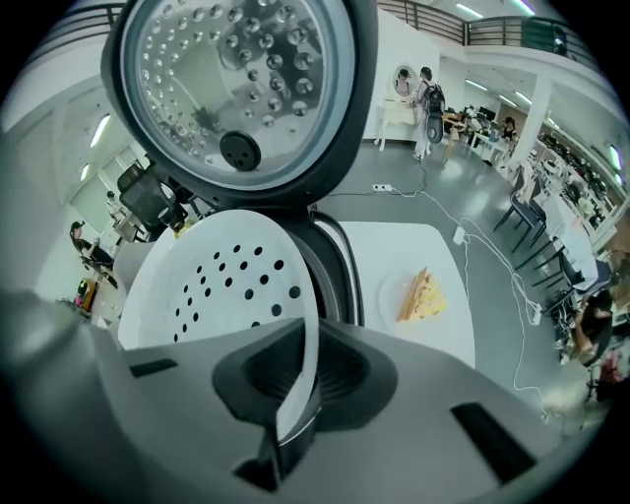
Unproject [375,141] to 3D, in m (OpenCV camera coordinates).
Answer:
(1.248, -2.150, 2.490)

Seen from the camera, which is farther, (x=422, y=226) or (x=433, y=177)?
(x=433, y=177)

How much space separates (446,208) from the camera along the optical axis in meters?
1.334

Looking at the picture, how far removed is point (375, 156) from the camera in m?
2.178

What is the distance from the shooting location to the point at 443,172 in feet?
5.799

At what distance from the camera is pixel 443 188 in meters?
1.540

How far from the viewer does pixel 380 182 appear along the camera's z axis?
1.705 m

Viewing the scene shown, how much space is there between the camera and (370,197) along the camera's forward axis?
5.115 ft

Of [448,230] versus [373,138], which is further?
[373,138]

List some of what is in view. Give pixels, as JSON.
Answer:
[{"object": "plate", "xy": [391, 293]}, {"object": "steamer tray", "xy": [231, 286]}, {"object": "lid", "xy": [237, 90]}]

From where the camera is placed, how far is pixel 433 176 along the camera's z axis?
5.600 ft

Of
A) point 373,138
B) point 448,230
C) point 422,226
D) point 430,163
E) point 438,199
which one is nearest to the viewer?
point 422,226

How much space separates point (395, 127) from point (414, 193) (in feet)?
6.266

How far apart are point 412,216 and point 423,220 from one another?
0.119 metres

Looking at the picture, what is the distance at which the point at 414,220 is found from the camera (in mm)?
1285

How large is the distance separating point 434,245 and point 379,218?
3.679 ft

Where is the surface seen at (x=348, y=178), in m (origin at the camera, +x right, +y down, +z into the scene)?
(0.468, -0.917, 1.835)

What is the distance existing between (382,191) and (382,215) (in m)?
0.414
